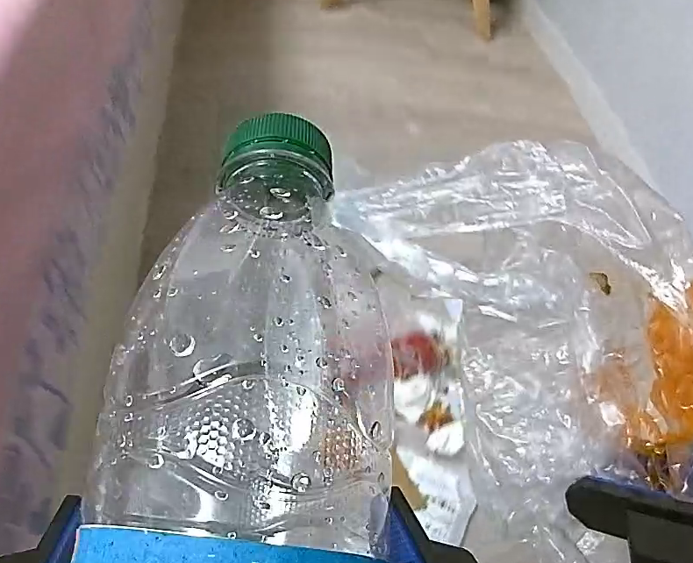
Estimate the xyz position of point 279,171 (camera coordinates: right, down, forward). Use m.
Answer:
(-0.017, -0.029, 0.141)

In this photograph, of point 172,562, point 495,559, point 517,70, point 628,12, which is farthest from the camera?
point 517,70

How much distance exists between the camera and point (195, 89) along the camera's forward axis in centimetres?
94.8

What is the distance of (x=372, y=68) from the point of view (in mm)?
1057

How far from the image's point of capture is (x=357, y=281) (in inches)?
4.99

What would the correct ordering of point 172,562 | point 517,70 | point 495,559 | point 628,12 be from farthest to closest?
1. point 517,70
2. point 628,12
3. point 495,559
4. point 172,562

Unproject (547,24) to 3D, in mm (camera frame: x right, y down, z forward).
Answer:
(527, -649, 1191)

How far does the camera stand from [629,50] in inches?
35.76

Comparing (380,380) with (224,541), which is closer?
(224,541)

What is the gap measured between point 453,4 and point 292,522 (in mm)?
1484

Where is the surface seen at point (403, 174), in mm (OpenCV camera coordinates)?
(97, -178, 889)

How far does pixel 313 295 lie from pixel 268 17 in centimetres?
119.3

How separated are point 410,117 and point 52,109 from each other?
76.7cm

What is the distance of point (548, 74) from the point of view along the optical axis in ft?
3.872

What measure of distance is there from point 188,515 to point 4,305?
0.213 m

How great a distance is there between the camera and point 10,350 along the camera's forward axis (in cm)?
23.5

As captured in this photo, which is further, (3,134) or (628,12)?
(628,12)

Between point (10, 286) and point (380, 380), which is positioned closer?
point (380, 380)

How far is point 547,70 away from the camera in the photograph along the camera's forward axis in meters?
1.188

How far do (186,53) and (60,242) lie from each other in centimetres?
84.3

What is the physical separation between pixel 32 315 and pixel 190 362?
0.219 m

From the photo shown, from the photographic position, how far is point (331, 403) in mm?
100

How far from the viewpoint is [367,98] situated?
99.5cm
